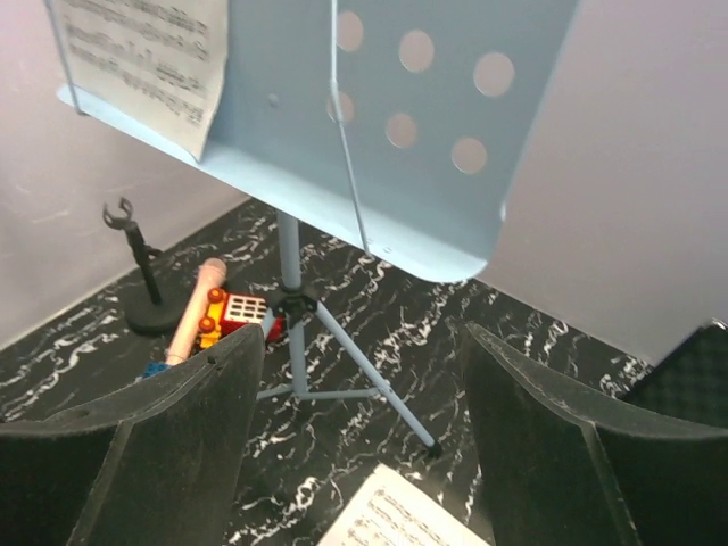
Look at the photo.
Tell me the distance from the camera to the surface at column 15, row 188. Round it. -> 68 centimetres
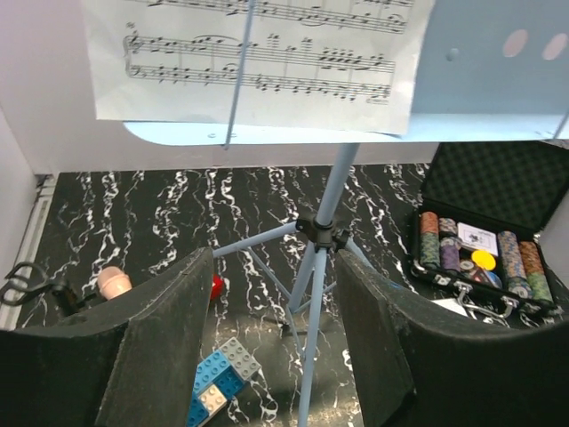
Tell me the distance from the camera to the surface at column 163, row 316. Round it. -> 8 centimetres
